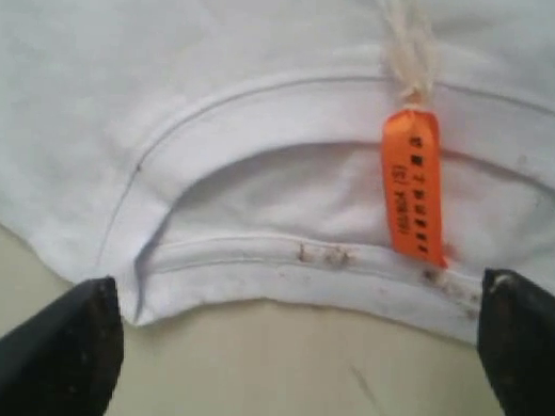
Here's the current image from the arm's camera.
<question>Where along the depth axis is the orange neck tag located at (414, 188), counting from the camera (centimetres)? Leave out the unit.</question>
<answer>12.9</answer>
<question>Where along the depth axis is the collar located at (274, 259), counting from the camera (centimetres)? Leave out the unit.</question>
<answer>17.1</answer>
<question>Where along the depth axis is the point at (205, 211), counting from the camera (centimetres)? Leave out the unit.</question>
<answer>17.2</answer>
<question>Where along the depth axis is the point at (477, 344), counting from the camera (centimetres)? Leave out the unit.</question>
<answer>11.5</answer>
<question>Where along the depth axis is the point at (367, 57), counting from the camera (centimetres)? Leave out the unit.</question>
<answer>13.4</answer>
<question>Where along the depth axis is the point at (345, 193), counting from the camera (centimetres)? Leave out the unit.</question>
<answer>15.2</answer>
